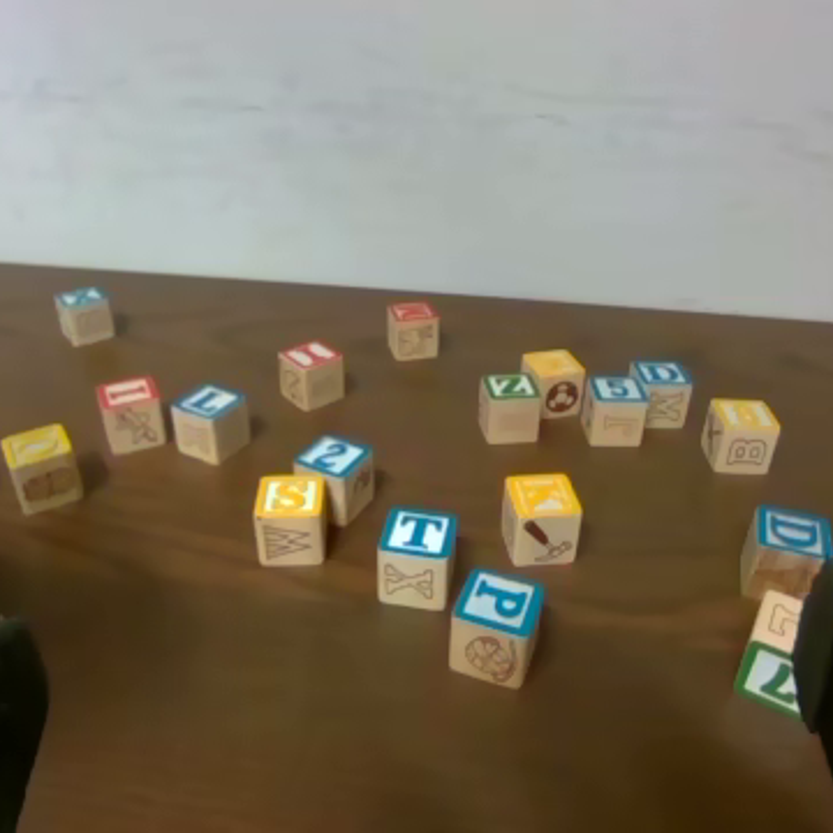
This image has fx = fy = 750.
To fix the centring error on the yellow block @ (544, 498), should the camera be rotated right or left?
right
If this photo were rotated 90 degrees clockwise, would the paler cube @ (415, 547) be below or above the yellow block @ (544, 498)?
above
